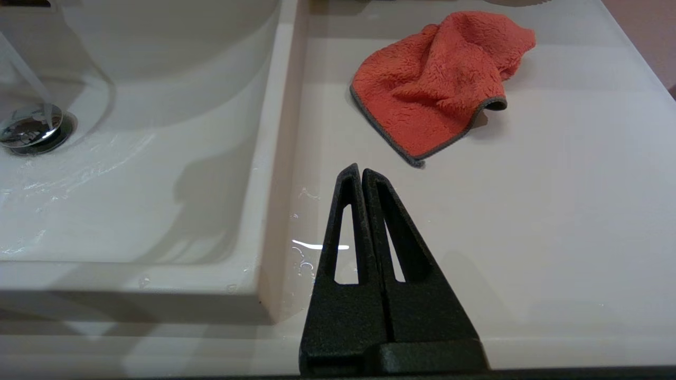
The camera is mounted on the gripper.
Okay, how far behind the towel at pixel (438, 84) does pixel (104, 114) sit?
That's about 0.080 metres.
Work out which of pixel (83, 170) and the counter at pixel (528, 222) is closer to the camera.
The nearer one is the counter at pixel (528, 222).
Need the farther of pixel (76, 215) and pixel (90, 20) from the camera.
Pixel (90, 20) is deeper.
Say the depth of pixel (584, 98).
Looks like 0.332 metres.
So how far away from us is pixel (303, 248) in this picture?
Around 0.255 metres.
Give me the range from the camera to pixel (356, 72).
Close to 0.323 metres.
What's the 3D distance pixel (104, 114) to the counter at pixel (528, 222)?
It comes to 0.452 metres.
